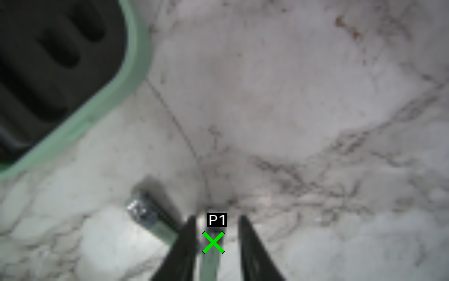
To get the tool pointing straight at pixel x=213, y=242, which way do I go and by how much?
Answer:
Left: 0.2 in; down: 0.4 in.
